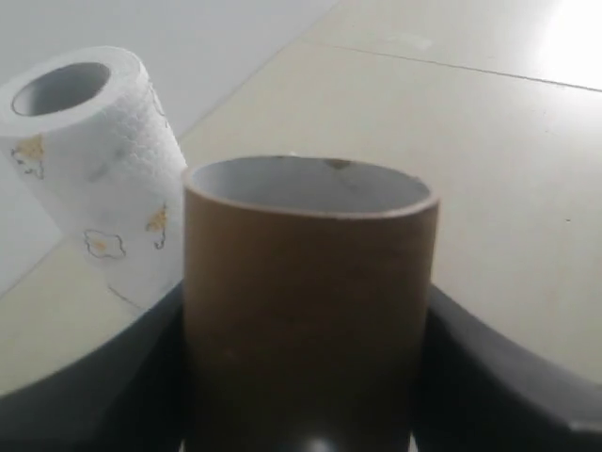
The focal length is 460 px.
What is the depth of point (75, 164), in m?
0.22
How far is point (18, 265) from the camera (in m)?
0.47
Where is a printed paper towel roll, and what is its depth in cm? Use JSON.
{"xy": [87, 136], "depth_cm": 21.6}
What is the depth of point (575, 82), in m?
0.55
